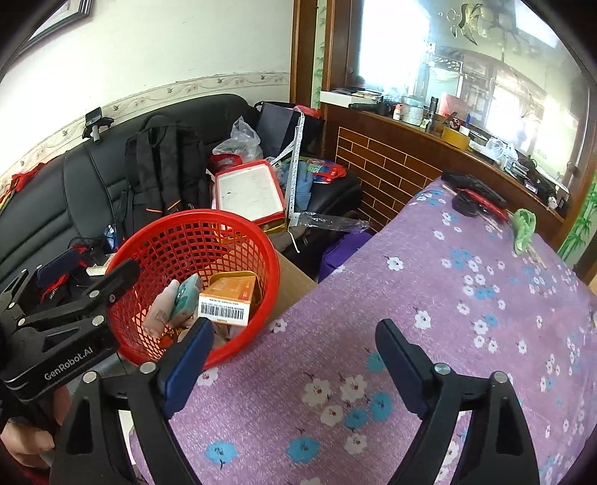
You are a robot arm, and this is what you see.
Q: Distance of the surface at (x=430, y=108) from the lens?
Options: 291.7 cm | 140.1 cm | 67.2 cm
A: 67.2 cm
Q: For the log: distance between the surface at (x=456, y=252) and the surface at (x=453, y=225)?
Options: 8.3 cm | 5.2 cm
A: 8.3 cm
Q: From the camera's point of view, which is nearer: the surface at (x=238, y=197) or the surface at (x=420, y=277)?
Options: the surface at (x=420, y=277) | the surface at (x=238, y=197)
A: the surface at (x=420, y=277)
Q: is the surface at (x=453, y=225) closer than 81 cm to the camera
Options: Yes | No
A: Yes
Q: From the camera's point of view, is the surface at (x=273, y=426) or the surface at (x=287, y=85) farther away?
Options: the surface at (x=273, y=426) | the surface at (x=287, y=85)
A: the surface at (x=287, y=85)
